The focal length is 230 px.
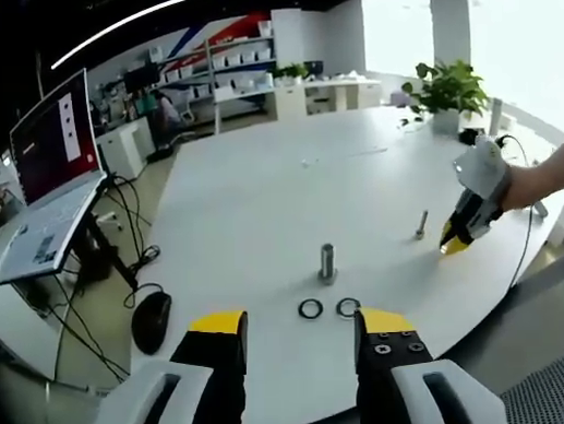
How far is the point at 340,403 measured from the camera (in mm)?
188

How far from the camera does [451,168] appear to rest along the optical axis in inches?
21.84

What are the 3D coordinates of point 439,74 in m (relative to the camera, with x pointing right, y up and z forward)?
(0.658, 0.589, 0.688)

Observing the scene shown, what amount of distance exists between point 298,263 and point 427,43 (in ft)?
10.621

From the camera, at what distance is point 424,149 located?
2.244 ft

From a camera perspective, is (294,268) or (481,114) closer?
(294,268)

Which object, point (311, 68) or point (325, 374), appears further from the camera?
point (311, 68)

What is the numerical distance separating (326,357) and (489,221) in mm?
295

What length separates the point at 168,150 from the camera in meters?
3.476

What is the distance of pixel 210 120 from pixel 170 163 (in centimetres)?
191.0

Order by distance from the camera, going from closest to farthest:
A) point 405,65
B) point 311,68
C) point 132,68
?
point 405,65
point 311,68
point 132,68

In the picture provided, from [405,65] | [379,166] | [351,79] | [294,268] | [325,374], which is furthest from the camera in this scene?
[351,79]

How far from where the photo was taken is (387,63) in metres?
2.835

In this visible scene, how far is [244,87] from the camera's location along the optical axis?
2.918m

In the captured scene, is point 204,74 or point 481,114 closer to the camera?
point 481,114

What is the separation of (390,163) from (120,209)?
2882 millimetres

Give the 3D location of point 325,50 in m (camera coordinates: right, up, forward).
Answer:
(0.950, 3.741, 4.368)

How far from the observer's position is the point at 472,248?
0.317m

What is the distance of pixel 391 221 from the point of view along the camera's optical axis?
0.418 metres

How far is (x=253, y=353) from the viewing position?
25.7cm

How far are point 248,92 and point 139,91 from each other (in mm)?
2030

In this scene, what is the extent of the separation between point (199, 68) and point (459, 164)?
548.6 centimetres

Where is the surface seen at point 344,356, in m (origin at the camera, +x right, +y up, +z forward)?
(0.073, -0.178, 0.236)
